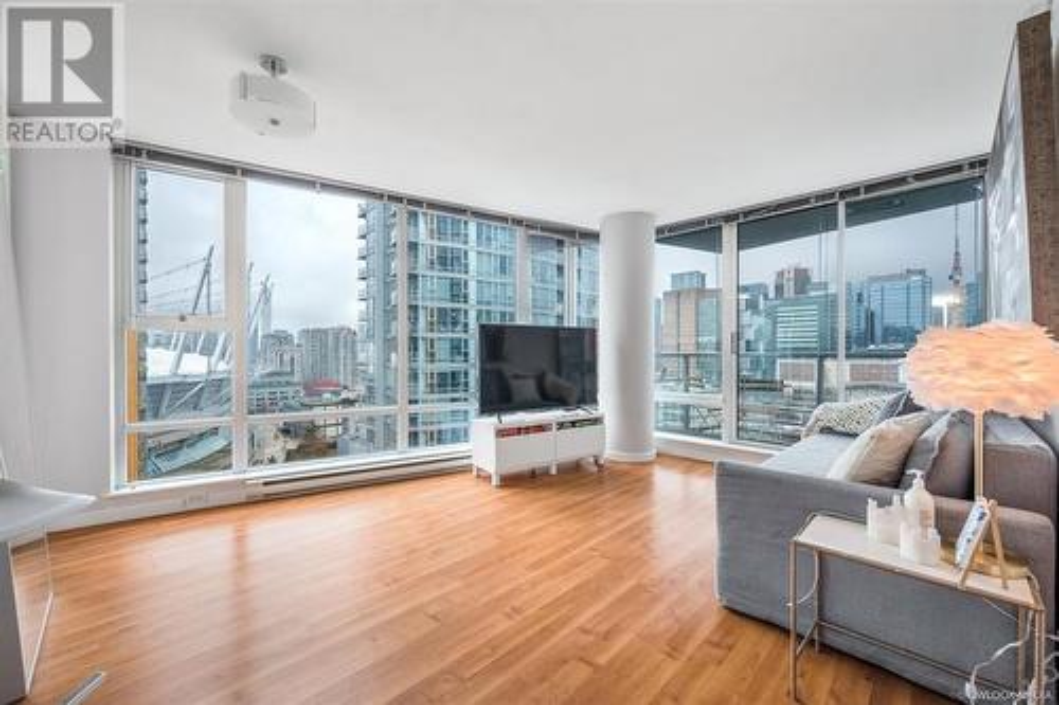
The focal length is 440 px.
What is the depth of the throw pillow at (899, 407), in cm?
285.7
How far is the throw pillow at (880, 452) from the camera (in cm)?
170.4
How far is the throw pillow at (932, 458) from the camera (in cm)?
158.4
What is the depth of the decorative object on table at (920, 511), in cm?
134.2
